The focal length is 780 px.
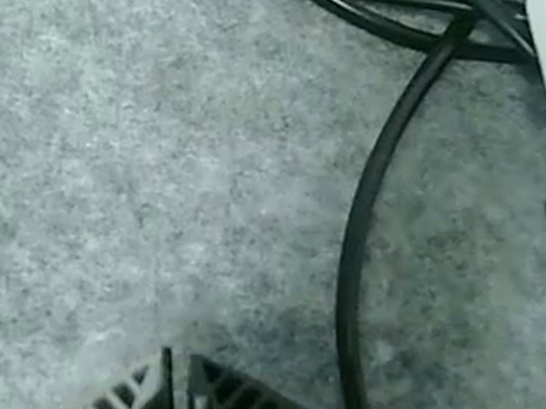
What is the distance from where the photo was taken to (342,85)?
0.16 m

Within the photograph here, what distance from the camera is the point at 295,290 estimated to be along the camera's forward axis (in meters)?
0.15

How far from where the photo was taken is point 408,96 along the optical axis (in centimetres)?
15.5

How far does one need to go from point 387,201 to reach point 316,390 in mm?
39

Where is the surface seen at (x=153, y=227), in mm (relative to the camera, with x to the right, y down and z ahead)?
(-23, 4, 149)

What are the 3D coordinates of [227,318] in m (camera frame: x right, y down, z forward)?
(-0.008, 0.021, 0.145)

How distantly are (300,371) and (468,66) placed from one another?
7.1 centimetres

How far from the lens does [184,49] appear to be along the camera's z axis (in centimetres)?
15.9

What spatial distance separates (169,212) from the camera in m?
0.15

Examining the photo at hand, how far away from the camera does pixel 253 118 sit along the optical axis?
0.513 feet

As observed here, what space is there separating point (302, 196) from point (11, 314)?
5.9 centimetres

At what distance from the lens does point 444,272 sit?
5.94 inches

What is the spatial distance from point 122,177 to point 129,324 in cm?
2.9

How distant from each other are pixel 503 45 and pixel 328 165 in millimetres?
44

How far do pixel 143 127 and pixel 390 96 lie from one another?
50 millimetres

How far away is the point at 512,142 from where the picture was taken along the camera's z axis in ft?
0.52

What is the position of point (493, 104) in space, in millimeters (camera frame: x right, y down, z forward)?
(44, -20, 160)

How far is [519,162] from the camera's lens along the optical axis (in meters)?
0.16
